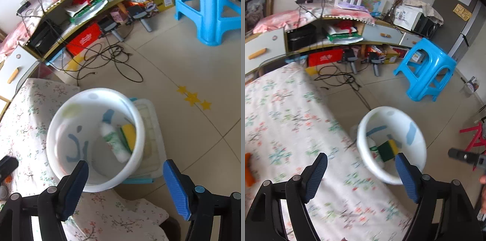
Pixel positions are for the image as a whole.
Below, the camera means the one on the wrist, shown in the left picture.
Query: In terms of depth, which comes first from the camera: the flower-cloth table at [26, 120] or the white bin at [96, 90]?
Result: The white bin.
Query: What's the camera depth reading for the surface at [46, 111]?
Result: Approx. 29.6 cm.
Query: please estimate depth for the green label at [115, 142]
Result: Approx. 26.6 cm.
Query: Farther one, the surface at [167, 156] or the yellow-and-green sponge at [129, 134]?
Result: The surface at [167, 156].
